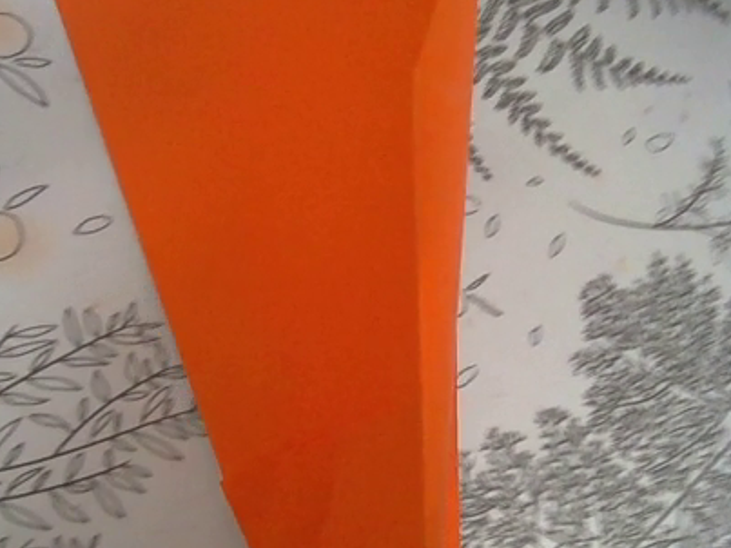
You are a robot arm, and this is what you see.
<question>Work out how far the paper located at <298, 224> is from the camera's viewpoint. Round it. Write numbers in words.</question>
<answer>thirteen centimetres</answer>
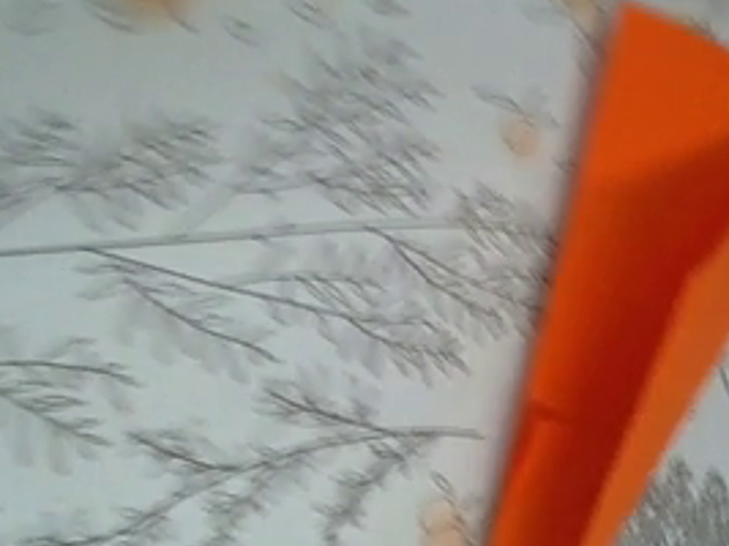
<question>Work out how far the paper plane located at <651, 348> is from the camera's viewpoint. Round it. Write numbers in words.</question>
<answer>twenty-five centimetres</answer>
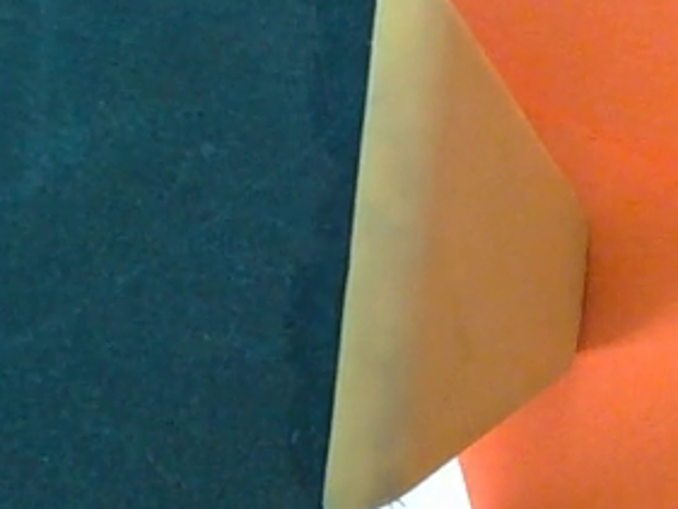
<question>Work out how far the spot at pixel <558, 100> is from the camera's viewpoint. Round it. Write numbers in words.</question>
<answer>nine centimetres</answer>
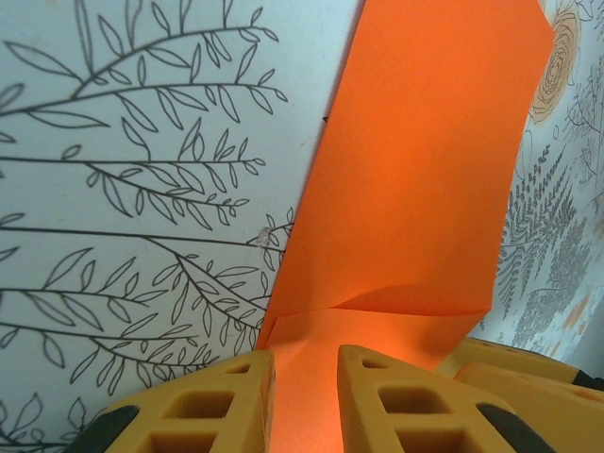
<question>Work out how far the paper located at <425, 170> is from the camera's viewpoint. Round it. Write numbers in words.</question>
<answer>eleven centimetres</answer>
